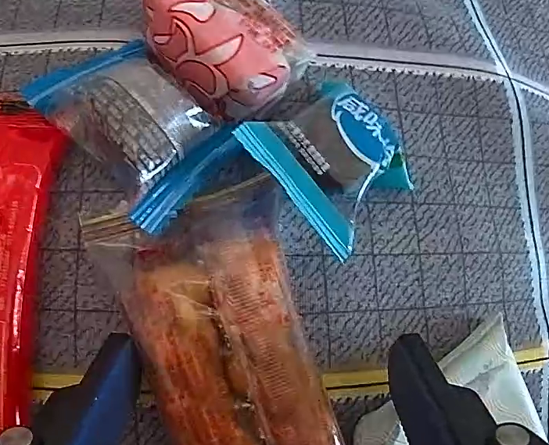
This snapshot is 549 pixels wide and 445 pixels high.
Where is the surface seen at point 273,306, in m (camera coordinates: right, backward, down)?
(0.000, -0.117, 0.021)

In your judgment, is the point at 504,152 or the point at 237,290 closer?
the point at 237,290

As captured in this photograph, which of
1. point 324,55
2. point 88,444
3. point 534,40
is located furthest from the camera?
point 534,40

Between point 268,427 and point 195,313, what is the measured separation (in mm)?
33

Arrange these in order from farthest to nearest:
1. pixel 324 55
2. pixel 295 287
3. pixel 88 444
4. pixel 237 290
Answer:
pixel 324 55 → pixel 295 287 → pixel 237 290 → pixel 88 444

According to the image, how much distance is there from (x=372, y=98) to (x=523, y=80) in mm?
76

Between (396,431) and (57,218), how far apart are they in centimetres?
11.3

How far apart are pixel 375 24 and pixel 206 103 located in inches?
3.16

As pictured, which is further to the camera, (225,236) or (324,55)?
(324,55)

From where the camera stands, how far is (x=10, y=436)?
0.234 ft

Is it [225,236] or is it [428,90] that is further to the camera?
[428,90]

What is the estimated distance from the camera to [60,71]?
0.427 feet

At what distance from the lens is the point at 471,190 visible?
0.16 metres

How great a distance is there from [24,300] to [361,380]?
97 mm

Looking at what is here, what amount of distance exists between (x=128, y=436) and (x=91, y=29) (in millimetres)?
129

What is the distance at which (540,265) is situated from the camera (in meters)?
0.16

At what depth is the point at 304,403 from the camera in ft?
0.36

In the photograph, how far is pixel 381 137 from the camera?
0.426ft

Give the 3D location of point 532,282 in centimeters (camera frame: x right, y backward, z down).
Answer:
(9.4, -15.6, 2.2)

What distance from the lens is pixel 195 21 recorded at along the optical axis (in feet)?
0.39

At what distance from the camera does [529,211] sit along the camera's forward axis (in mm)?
163

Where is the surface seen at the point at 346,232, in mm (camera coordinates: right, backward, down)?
(18, -121, 2)

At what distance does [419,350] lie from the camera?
0.351ft
